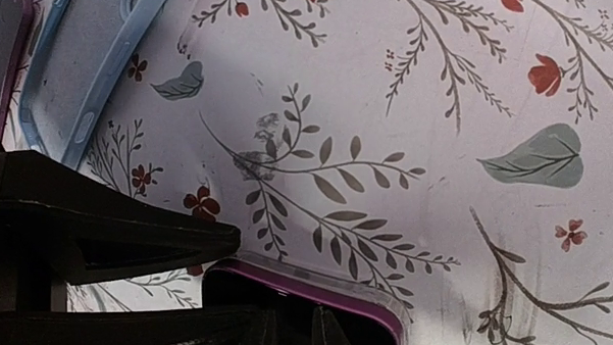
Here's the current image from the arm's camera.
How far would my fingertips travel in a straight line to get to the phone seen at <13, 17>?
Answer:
roughly 25.8cm
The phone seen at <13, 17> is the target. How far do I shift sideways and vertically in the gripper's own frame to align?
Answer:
19.5cm left, then 9.3cm up
